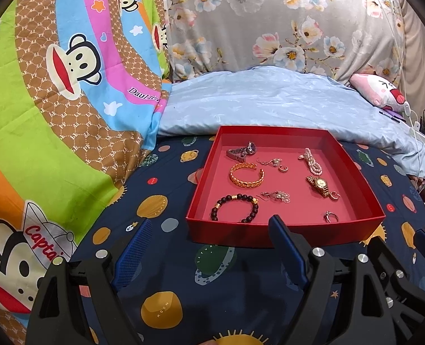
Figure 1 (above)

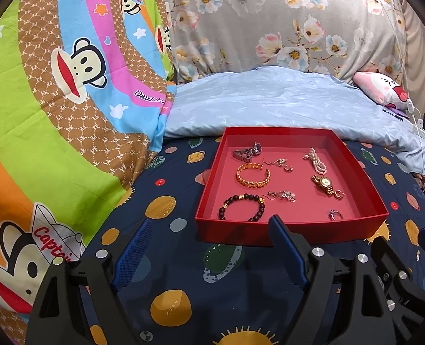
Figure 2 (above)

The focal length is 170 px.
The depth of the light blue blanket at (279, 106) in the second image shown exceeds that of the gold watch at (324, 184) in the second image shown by 9.7 in.
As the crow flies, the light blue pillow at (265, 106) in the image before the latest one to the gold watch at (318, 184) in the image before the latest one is 12.9 in.
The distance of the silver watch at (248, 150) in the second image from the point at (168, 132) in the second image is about 8.4 in.
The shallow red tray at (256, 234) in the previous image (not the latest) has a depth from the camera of 6.5 in.
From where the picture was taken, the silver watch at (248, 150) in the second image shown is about 13.6 in away.
